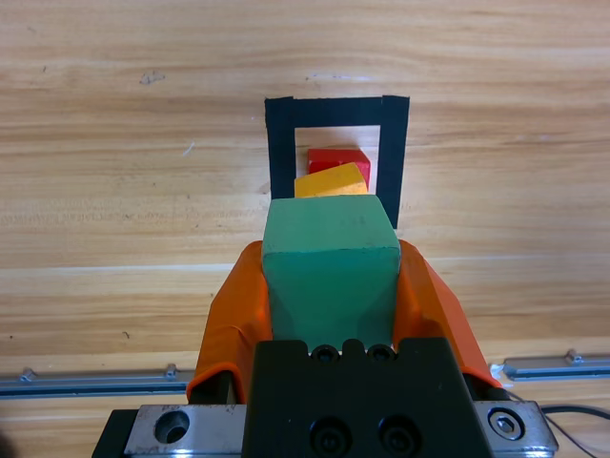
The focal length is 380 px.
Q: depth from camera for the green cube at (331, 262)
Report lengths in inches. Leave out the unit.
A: 4.5
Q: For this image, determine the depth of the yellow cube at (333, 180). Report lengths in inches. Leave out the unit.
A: 8.7
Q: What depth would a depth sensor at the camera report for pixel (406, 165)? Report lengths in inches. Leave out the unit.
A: 11.2
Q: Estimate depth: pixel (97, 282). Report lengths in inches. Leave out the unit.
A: 12.5
